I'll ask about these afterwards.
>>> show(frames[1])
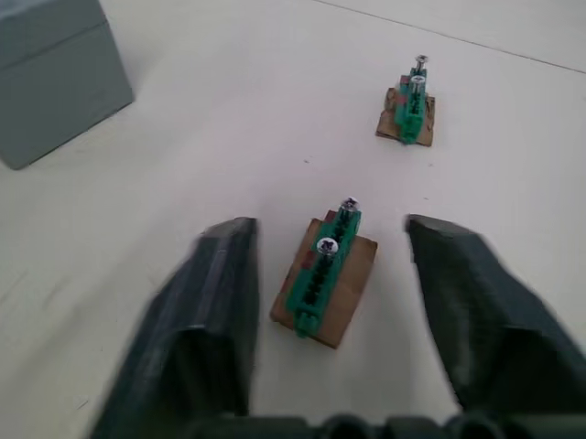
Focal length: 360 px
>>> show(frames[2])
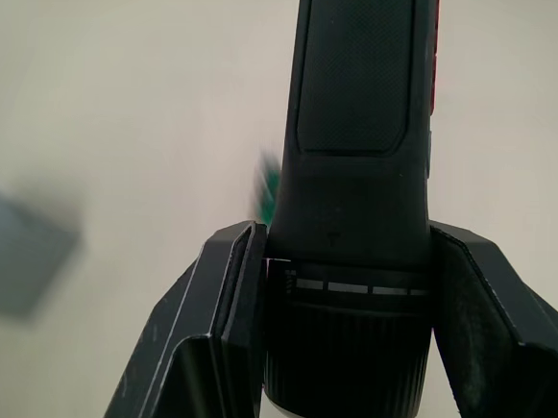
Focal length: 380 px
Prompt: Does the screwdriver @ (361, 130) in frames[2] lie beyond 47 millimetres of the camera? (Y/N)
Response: Y

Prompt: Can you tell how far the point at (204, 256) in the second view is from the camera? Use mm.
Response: 76 millimetres

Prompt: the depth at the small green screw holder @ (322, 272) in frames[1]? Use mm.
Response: 107 millimetres

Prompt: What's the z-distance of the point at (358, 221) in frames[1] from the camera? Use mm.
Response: 118 millimetres

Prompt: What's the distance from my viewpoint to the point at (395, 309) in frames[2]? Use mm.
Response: 76 millimetres

